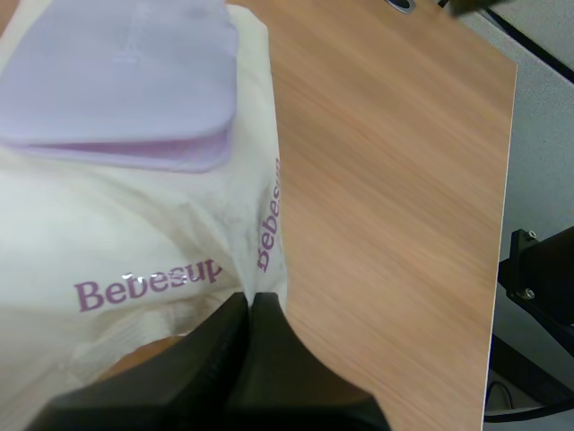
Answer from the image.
Of the two, the spot at (475, 100) and the lid @ (116, 80), which one is farther back? Answer: The spot at (475, 100).
does the pack @ (135, 260) sit further than 200 mm away from the lens Answer: No.
In three-dimensional space, how far apart are the pack @ (135, 260) and the lid @ (116, 80) (mm)? Answer: 60 mm.
Camera-to-spot at (382, 321) range (mm)? Answer: 220 mm.
Depth-wise, which is further back, the spot at (193, 137) or the spot at (300, 174)? Answer: The spot at (300, 174).
Can you tell how far the spot at (341, 57) is from the camera (mm)? Answer: 364 mm.
Let me know the depth of the spot at (101, 312). Use mm. Answer: 107 mm.
Report the depth value at the spot at (60, 338). Use mm. Answer: 108 mm.
